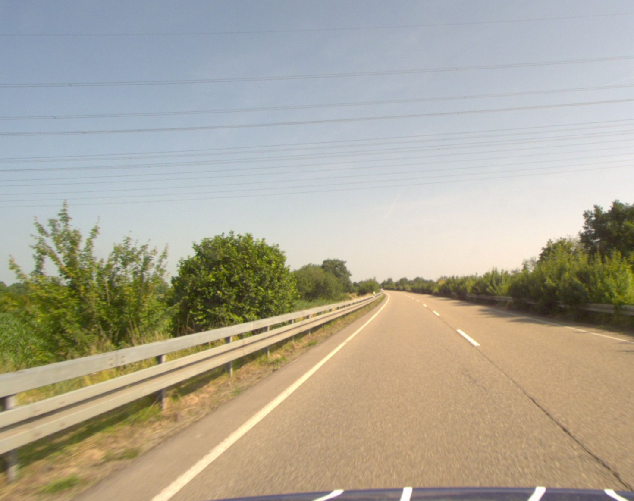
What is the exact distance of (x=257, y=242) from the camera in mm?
14625

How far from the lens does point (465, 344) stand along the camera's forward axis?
10.3 m

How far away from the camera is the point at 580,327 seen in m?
12.4

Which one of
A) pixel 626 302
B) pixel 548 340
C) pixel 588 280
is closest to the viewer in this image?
pixel 548 340

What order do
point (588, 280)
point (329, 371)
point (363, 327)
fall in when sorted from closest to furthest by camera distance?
1. point (329, 371)
2. point (588, 280)
3. point (363, 327)

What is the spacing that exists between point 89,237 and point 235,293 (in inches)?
159

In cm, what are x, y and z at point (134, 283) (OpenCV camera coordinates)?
(-456, 96, 1166)

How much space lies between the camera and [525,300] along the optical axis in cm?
2044

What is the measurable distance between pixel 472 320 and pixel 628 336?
7499 mm

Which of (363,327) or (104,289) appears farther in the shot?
(363,327)

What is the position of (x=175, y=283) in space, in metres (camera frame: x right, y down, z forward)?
(-4.72, 1.26, 15.32)

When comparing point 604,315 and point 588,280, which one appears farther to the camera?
point 588,280

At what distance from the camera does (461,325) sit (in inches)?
598

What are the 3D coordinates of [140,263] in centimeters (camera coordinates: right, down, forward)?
(-398, 38, 1057)

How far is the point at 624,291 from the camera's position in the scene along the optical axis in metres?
11.0

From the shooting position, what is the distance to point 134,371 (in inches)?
205

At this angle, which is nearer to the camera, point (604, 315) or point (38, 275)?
point (38, 275)

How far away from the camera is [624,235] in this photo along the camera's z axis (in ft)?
167

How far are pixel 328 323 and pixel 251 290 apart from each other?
3.30 m

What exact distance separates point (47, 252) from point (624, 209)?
6759 centimetres

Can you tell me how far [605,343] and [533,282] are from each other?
1046cm

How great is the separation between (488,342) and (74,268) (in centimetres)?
1052

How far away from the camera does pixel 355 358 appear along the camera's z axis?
943 centimetres
